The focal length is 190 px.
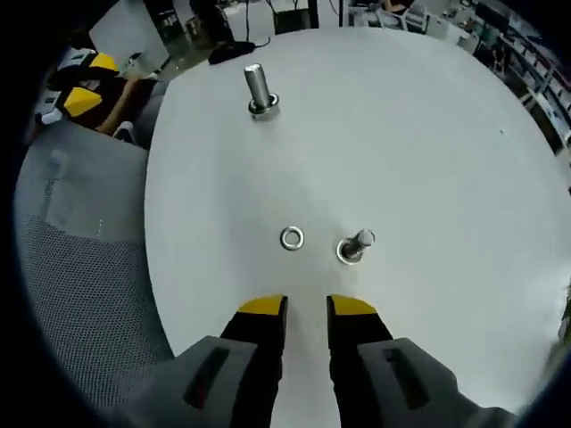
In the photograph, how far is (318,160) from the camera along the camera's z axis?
0.560ft

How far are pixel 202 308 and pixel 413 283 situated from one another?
182 mm

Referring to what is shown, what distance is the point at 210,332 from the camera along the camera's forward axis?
0.127m

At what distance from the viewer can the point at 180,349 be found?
12.0 cm

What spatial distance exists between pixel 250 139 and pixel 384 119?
0.155m

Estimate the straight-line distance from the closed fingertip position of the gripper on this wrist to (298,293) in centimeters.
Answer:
1.6

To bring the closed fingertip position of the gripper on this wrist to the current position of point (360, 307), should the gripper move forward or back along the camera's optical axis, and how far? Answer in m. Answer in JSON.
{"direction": "back", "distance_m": 0.039}

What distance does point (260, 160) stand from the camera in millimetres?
177

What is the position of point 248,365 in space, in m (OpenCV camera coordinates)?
(-0.018, 0.052, 0.047)

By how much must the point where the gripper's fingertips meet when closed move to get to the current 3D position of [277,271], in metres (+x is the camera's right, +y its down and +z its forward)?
(-0.029, -0.010, 0.014)

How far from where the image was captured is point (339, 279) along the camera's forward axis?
0.443ft

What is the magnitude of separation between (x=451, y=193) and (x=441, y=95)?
19.9 cm

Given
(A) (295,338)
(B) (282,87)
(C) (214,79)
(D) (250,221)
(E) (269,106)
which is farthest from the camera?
(C) (214,79)

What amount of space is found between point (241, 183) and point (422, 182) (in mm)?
175

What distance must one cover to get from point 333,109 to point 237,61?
0.878 feet

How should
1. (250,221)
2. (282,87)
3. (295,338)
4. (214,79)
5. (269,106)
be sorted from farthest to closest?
1. (214,79)
2. (282,87)
3. (269,106)
4. (250,221)
5. (295,338)

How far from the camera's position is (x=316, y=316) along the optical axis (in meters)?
0.127

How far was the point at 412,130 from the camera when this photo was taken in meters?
0.176

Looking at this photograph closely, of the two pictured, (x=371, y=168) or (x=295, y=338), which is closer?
(x=295, y=338)

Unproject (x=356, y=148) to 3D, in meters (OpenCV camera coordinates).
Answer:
(0.055, -0.064, 0.172)

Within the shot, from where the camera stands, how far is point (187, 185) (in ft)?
0.586

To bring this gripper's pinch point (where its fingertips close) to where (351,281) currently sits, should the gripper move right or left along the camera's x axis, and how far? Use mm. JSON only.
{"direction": "right", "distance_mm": 28}

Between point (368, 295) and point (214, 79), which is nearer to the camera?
point (368, 295)

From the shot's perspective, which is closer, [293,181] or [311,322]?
[311,322]

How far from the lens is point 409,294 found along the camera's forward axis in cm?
12.4

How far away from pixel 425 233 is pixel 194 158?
25.5 centimetres

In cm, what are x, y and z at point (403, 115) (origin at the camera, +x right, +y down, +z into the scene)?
(12.8, -12.1, 18.4)
